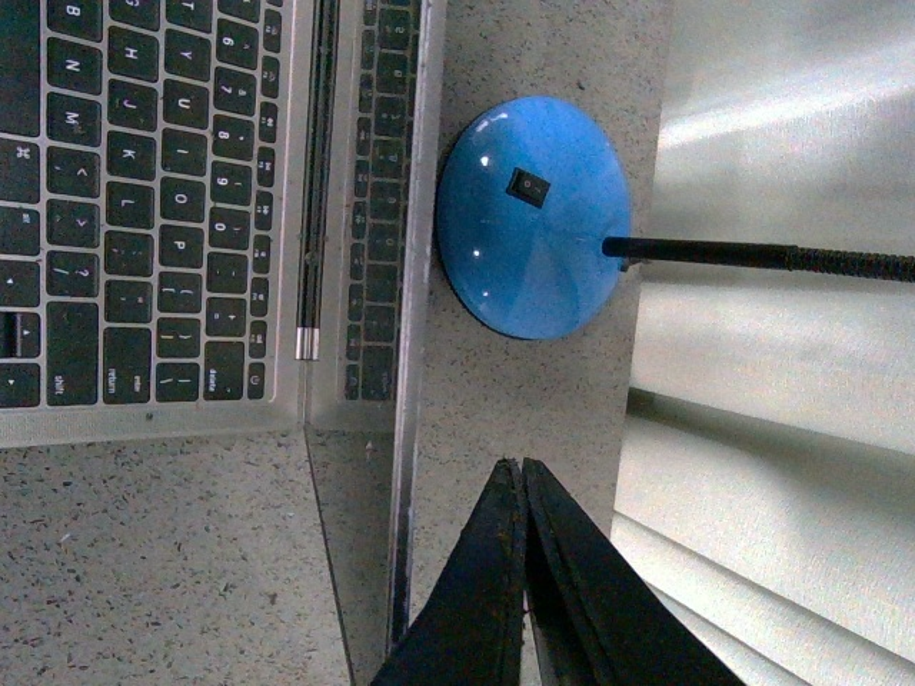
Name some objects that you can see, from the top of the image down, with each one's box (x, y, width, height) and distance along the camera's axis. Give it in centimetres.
1. silver laptop: [0, 0, 436, 447]; 23.6 cm
2. white plastic panel: [633, 0, 282, 452]; 31.3 cm
3. blue round lid: [436, 96, 194, 243]; 29.5 cm
4. black rod: [603, 237, 312, 46]; 24.4 cm
5. white plastic panel: [612, 399, 303, 286]; 29.6 cm

